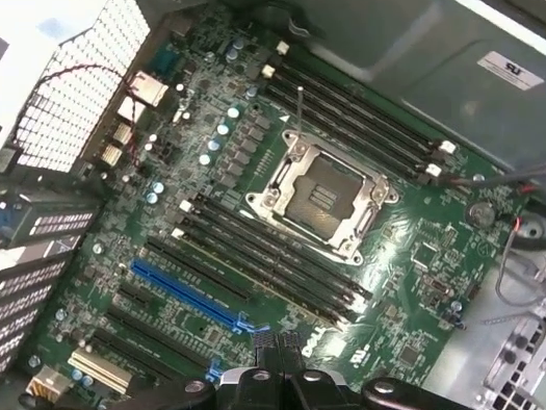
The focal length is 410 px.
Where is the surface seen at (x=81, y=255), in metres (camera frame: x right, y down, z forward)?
(-0.148, 0.039, 0.307)

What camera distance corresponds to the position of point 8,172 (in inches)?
7.06

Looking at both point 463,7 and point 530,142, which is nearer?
point 463,7

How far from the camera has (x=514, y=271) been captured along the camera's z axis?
1.133ft

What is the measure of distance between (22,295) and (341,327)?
0.744 ft

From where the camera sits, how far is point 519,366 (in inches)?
13.47

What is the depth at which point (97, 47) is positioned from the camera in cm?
21.9

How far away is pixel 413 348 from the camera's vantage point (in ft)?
1.069

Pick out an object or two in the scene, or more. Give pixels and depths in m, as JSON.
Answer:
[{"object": "open processor socket", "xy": [319, 194], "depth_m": 0.318}, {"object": "motherboard", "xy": [232, 150], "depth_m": 0.314}]

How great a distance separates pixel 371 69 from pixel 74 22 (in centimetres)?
20.6

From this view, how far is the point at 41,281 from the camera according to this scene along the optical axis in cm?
26.7

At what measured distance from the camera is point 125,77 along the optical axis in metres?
0.271

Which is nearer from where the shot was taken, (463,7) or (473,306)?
(463,7)

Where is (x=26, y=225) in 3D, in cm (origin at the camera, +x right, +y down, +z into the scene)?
(-12.7, 1.0, 20.4)

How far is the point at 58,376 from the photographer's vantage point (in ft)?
0.982

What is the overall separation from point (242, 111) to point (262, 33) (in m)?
0.063

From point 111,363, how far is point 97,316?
0.038 m
